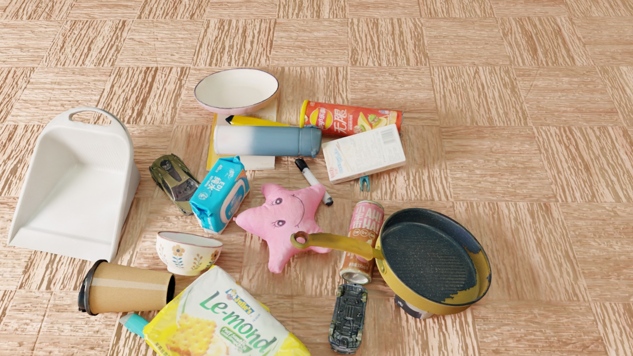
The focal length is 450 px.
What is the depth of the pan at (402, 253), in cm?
73.2
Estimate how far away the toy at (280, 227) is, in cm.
82.8
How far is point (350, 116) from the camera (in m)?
0.941
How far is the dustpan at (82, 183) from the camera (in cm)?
86.7
